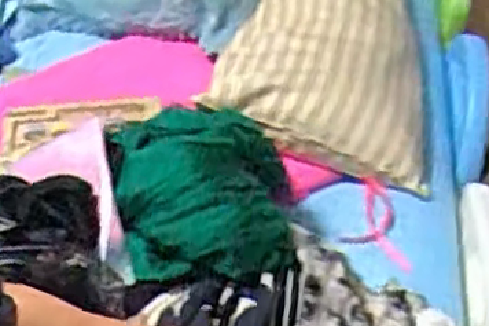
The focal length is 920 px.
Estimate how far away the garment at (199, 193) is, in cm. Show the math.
Edge pixels: (113, 192), (289, 192)
True span: about 20.3 cm
Span in pixels = 289 - 113 = 176 px
Distance = focal length * true span / span in pixels = 920 * 20.3 / 176 = 106.1 cm
